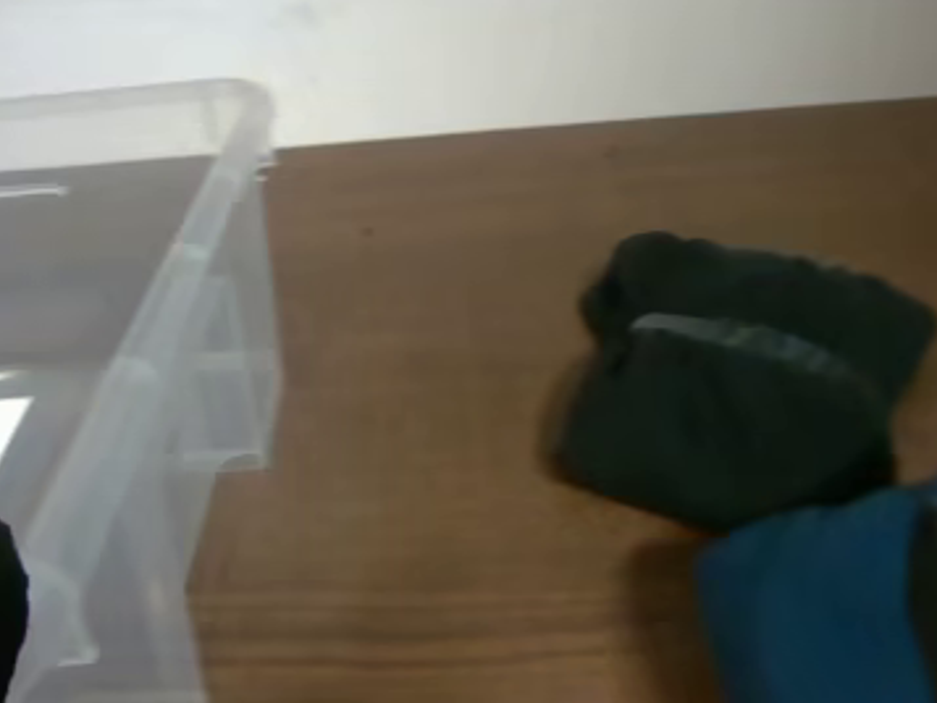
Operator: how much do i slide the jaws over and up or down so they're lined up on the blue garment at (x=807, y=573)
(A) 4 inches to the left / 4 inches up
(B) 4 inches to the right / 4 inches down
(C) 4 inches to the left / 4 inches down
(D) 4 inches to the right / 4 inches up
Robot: B
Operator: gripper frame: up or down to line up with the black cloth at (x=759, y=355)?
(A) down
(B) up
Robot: A
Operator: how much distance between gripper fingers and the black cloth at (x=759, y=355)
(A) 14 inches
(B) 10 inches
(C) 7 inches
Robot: B
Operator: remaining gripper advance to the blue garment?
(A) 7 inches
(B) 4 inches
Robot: B
